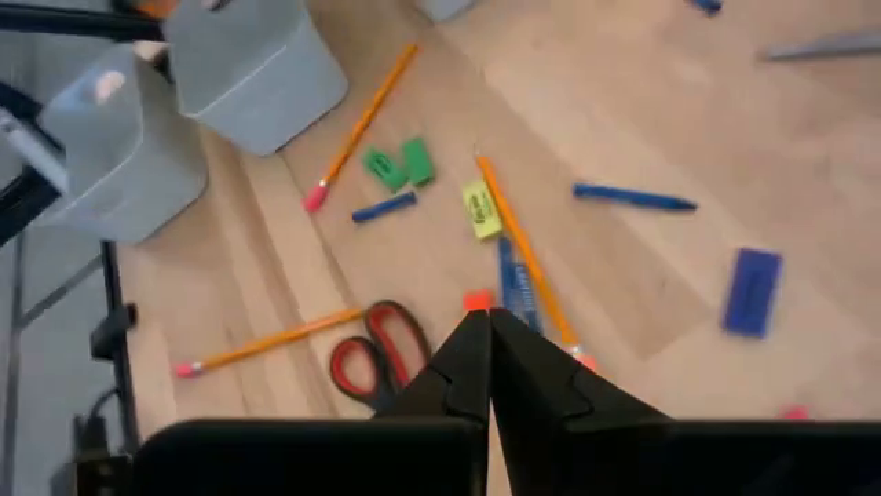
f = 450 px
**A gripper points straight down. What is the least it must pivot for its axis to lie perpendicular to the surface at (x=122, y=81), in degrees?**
76 deg.

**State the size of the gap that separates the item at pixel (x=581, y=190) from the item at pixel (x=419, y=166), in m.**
0.110 m.

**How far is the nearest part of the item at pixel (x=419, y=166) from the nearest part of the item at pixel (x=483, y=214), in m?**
0.032 m.

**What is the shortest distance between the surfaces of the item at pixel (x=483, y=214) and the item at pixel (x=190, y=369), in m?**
0.103 m.

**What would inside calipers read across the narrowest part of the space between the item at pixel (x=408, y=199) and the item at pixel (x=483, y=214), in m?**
0.041 m.

